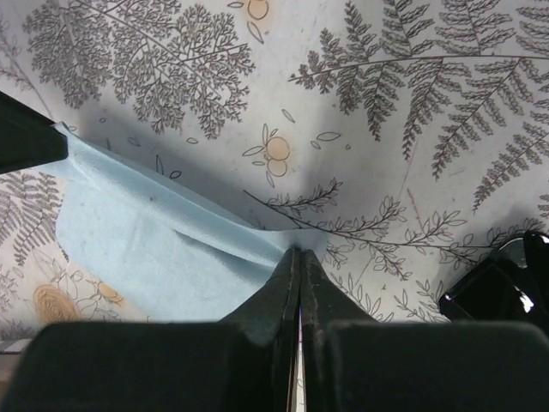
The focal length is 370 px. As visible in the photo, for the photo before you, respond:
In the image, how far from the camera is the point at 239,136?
157 mm

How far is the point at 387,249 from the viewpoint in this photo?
146 mm

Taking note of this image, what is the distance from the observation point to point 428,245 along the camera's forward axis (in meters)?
0.14

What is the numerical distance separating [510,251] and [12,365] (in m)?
0.27

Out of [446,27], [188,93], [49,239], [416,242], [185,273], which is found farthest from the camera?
[49,239]

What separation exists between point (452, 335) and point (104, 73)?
0.19 m

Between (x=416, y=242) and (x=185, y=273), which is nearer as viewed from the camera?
(x=416, y=242)

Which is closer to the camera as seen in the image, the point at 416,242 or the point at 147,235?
the point at 416,242

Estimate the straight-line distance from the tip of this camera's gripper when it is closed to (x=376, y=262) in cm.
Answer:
3.1

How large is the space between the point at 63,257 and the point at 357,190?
0.18 m

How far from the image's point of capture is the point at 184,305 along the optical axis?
0.658ft

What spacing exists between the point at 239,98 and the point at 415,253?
9.4 centimetres

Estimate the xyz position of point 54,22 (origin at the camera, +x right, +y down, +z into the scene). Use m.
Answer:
(-0.101, -0.084, 0.178)

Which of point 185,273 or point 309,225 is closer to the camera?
point 309,225

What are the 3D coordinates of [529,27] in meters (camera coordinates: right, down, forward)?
(0.078, -0.054, 0.107)

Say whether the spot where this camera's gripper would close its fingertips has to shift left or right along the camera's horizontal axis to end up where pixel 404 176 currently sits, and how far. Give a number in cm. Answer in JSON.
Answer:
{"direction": "right", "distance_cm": 3.8}

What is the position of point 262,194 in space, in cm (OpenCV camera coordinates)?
(-0.5, -0.5, 16.1)

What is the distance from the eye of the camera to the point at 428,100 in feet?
0.41

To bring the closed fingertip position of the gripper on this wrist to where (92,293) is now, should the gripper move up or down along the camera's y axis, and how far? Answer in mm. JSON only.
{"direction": "down", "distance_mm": 32}

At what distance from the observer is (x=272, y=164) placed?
0.510 feet

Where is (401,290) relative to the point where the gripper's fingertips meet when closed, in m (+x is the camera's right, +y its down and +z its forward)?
(0.041, 0.015, 0.000)

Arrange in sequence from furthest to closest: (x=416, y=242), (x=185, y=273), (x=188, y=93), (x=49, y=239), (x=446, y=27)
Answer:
(x=49, y=239), (x=185, y=273), (x=188, y=93), (x=416, y=242), (x=446, y=27)

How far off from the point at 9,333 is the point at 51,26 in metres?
0.22

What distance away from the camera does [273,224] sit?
164 mm

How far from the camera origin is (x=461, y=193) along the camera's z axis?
0.422ft

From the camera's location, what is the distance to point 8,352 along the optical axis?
0.24 metres

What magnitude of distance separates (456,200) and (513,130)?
2.9 cm
